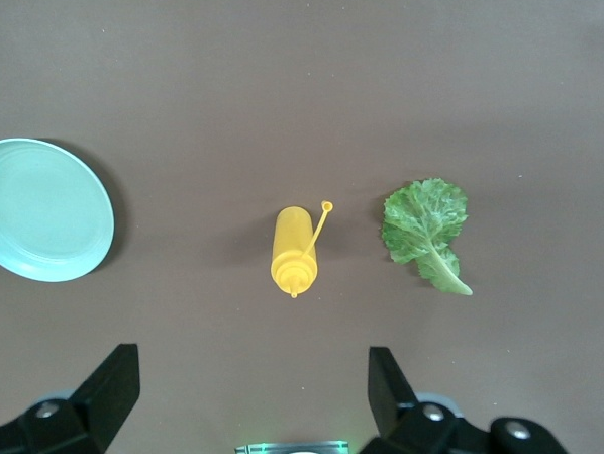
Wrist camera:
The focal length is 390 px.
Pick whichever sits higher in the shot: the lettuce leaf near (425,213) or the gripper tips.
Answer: The lettuce leaf near (425,213).
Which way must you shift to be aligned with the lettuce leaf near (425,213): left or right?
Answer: Right.
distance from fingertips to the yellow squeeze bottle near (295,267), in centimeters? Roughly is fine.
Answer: 22 centimeters.
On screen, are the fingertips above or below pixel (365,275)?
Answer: Below.
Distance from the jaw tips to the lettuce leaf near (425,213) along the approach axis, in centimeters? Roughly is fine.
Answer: 34 centimeters.
